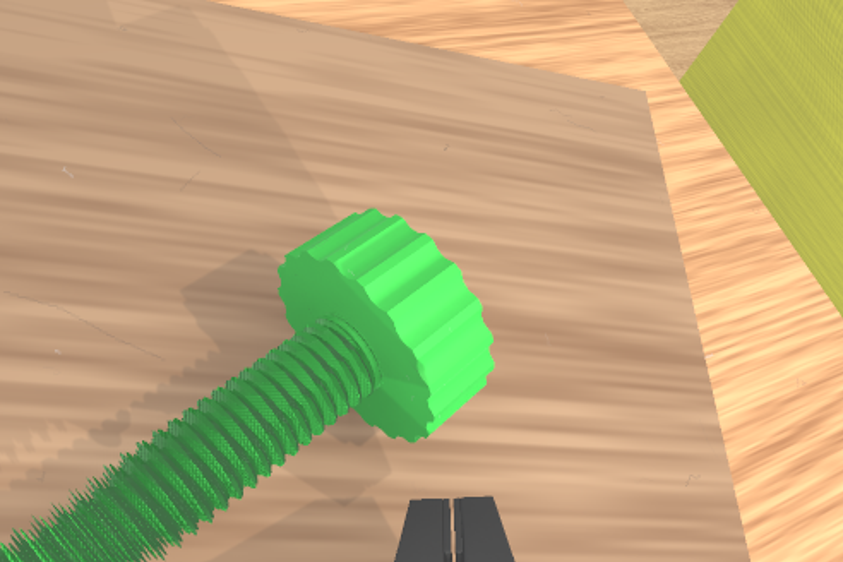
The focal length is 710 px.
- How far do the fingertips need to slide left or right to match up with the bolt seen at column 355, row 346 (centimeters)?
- 1.9 centimeters to the left
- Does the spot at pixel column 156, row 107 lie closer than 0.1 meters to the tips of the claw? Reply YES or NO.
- NO
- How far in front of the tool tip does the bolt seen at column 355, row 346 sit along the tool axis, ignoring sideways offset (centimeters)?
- about 1.0 centimeters
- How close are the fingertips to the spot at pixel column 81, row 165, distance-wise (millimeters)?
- about 132 millimeters
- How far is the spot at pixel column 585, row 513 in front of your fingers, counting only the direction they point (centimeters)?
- about 3.2 centimeters
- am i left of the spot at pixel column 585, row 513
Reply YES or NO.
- YES
